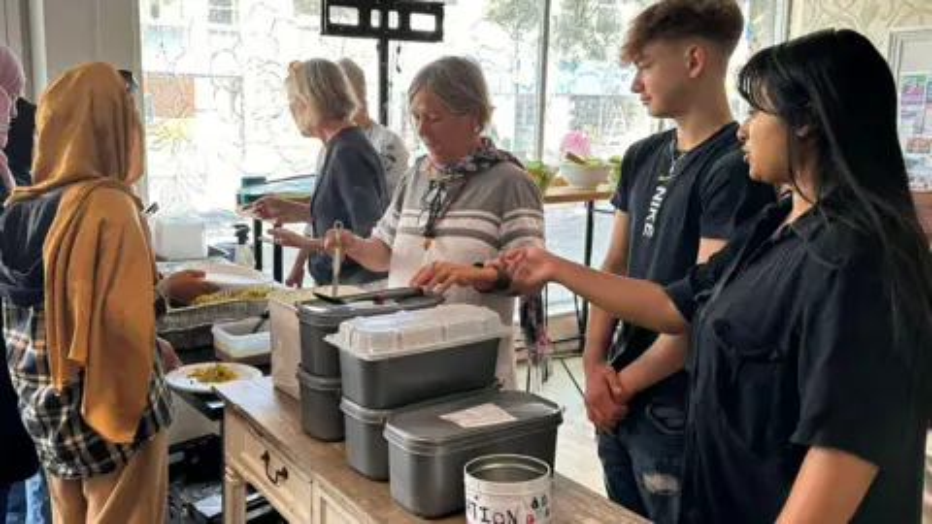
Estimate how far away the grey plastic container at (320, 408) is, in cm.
133.0
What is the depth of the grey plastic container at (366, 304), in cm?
131.1
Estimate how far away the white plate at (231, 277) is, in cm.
258.8
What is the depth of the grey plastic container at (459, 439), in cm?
110.4
